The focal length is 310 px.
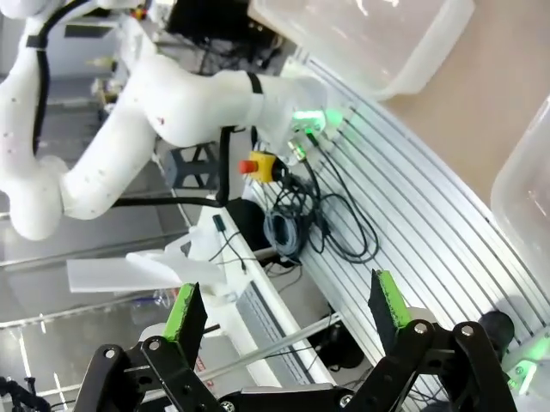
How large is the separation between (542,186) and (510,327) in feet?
0.94

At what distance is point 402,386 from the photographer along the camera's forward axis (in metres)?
0.07

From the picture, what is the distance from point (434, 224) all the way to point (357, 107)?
284 millimetres

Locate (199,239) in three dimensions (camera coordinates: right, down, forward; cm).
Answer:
(-24.1, 8.7, 97.3)

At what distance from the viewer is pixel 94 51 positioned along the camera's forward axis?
112.47 inches

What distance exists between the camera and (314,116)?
66.2cm

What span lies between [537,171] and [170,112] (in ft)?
1.69

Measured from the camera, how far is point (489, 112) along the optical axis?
0.981 feet

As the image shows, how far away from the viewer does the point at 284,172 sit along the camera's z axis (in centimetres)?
80.4

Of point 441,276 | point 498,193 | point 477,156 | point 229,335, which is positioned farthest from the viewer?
point 229,335

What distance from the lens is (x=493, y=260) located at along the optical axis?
0.44 metres

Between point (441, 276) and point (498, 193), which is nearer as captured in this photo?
point (498, 193)

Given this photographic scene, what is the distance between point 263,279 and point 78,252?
277.9 centimetres

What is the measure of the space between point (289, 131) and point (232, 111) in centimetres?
16.1

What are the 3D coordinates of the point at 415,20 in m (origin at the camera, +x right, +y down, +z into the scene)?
(0.194, -0.266, 0.343)

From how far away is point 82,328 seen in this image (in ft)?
7.84

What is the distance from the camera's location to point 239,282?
0.87m

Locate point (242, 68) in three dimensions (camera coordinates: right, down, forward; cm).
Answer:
(-23.1, -102.0, 203.7)

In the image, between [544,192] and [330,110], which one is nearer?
[544,192]

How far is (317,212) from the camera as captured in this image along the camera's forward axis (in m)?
0.73

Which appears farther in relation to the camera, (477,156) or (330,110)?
(330,110)

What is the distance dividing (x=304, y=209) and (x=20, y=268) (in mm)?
3141

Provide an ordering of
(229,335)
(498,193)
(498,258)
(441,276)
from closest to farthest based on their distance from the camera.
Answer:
(498,193)
(498,258)
(441,276)
(229,335)
